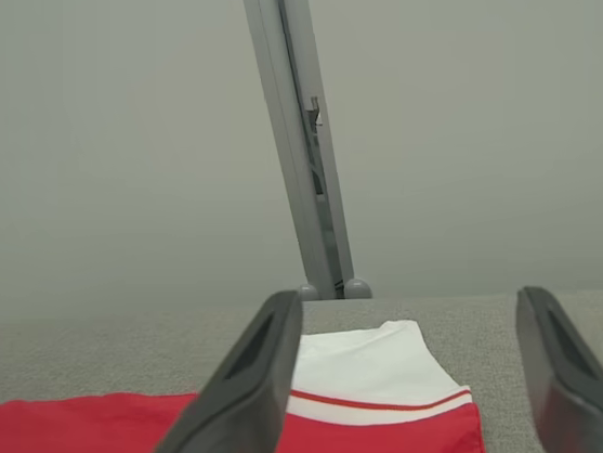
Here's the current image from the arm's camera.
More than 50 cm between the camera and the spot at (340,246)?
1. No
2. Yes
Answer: 2
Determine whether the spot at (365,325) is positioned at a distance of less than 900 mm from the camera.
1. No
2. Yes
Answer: 2
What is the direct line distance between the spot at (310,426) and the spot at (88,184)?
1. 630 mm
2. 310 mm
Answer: 1
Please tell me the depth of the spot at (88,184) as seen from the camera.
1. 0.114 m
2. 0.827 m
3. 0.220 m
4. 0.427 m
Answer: 2
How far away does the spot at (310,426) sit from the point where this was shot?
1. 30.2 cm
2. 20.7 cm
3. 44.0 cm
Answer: 1
